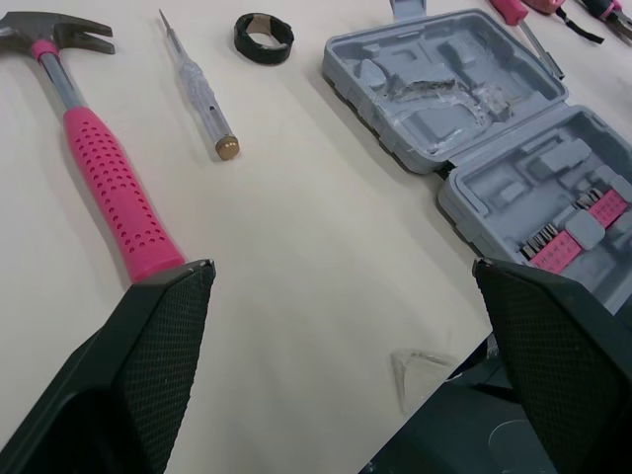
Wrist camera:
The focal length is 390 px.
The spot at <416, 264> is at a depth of 22.1 cm.
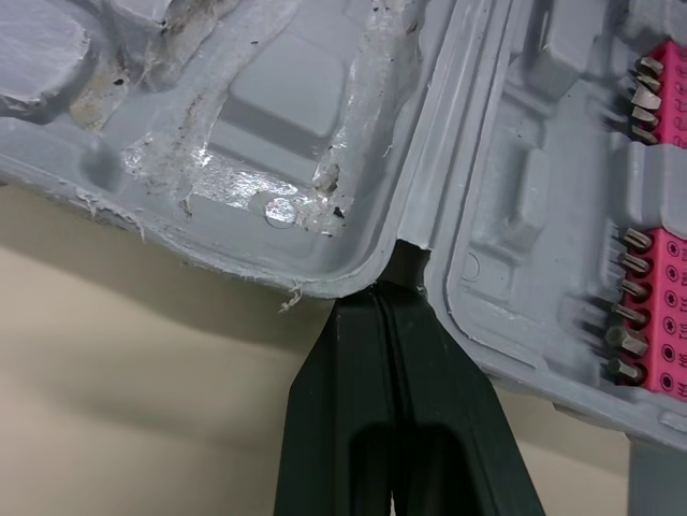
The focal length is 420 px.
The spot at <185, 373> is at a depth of 10.6 cm.
